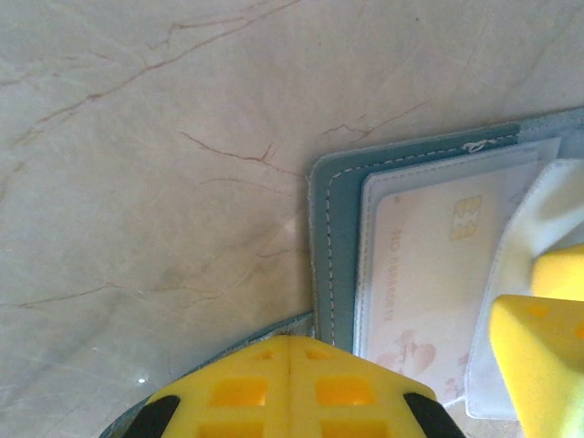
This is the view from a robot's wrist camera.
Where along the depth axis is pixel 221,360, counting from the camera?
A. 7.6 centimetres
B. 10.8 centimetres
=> A
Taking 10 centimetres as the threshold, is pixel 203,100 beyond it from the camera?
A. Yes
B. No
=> B
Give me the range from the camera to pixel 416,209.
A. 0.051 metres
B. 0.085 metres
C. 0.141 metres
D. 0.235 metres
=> B
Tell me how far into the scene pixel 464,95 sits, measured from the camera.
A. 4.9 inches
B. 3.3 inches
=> B
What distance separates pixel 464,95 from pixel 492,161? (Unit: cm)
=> 1.8 centimetres
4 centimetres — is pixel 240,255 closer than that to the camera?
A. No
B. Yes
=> A
